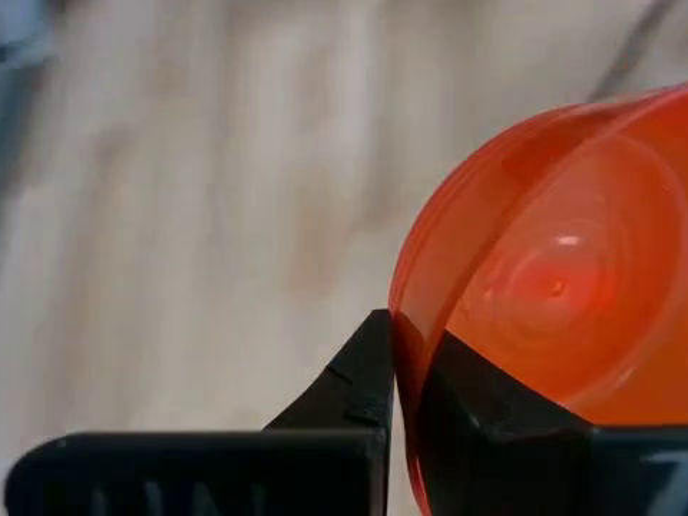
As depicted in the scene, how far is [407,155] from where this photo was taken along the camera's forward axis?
1.166 ft

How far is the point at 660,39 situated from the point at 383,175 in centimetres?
25.2

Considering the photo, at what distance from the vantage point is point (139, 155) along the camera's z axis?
381 mm

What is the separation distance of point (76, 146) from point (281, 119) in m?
0.171

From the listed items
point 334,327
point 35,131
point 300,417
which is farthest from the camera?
point 35,131

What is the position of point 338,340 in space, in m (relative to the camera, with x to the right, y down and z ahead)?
(-0.003, 0.056, 0.316)

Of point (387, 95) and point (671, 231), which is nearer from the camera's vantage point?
point (671, 231)

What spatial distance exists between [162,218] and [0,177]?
0.487 feet

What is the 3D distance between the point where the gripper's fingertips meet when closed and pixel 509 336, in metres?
0.044

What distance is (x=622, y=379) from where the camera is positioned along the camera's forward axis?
14.2 cm

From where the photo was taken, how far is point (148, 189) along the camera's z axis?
1.213ft

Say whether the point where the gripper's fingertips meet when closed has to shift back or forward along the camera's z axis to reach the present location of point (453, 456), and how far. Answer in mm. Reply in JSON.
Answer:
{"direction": "back", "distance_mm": 39}

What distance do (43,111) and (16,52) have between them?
77mm

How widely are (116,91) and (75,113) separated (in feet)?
0.129

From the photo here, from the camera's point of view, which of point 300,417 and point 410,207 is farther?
point 410,207

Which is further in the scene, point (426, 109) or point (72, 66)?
point (72, 66)

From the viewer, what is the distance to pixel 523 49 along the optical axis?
374mm

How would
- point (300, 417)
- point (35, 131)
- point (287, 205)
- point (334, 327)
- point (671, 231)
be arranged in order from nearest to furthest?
point (300, 417) < point (671, 231) < point (334, 327) < point (287, 205) < point (35, 131)

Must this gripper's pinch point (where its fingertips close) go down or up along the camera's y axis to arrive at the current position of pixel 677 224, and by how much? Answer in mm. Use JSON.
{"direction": "up", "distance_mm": 28}

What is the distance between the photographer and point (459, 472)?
0.068 metres

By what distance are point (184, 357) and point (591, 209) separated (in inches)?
10.97

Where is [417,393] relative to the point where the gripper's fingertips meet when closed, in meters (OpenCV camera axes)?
(-0.001, 0.007, -0.023)

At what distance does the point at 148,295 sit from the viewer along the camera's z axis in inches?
13.45

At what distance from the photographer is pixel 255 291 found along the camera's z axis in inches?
13.15

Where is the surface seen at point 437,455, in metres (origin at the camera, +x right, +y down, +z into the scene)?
(0.016, 0.033, 0.077)

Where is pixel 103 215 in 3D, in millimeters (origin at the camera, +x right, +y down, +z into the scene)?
(-186, -33, 367)

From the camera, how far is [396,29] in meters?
0.394
